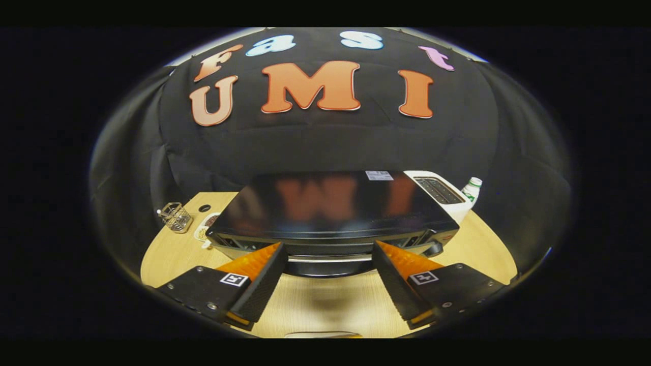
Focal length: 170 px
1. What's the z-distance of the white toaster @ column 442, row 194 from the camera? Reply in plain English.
I'd estimate 34.8cm.
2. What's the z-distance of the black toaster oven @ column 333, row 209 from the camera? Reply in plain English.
I'd estimate 24.4cm.
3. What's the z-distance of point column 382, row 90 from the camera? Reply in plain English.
I'd estimate 44.3cm.
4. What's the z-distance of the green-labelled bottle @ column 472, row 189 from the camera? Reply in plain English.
I'd estimate 36.8cm.
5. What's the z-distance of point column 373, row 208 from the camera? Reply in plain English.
I'd estimate 24.2cm.
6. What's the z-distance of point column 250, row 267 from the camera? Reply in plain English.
I'd estimate 9.6cm.
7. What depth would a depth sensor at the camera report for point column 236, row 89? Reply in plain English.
It's about 42.0cm away.
